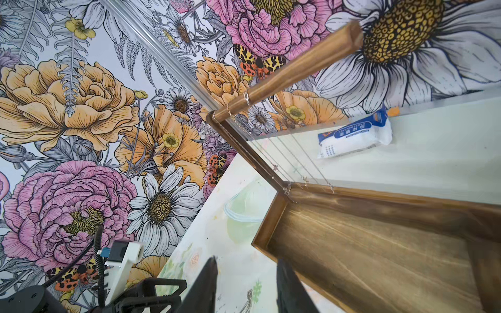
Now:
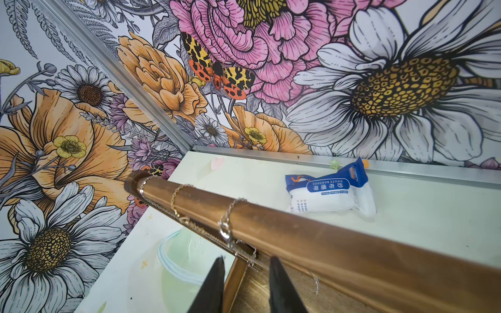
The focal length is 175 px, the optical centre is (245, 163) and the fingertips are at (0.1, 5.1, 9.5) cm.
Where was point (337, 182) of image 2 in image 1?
[359, 125]
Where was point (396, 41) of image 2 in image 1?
out of view
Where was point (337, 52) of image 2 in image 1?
[339, 19]
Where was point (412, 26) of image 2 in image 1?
out of view
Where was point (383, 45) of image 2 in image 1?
[372, 1]
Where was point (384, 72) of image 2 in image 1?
[381, 20]
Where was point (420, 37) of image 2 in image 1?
out of view
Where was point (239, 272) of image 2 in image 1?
[281, 205]
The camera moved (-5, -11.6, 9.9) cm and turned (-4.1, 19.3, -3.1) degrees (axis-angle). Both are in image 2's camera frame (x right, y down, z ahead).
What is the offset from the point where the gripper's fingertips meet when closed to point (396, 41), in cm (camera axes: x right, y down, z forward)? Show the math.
Same point in image 1: out of view, so can't triangulate
Depth by eye ≈ 19.4 cm
Right of the camera ≈ 16.7 cm
Down from the camera ≈ -12.6 cm
Offset = (right, down, depth) − fingertips = (16.7, -12.6, 19.4) − (0.1, 5.1, 9.5) = (16.6, -17.7, 9.9) cm
Between the fingers? no
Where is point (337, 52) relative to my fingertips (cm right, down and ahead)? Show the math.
Same point in image 1: (339, 19)
Lens distortion: small
Corrected for the turn = (339, 19) rotated by (4.1, -19.3, 3.1) degrees = (283, 20)
Parallax in x = 283 − 337 = -54 px
Pixels from centre = 283 − 245 = 38 px
Depth = (focal length × move right − pixels from centre × move ahead) ÷ parallax = (175 × (-5) − 38 × 9.9) ÷ (-54) = (-875 − 376.2) ÷ (-54) = -1251.2 ÷ (-54) = 23.2 cm
Right of the camera ≈ 12.2 cm
Down from the camera ≈ -13.8 cm
Offset = (right, down, depth) − fingertips = (12.2, -13.8, 23.2) − (0.1, 5.1, 9.5) = (12.1, -18.9, 13.7) cm
Between the fingers? no
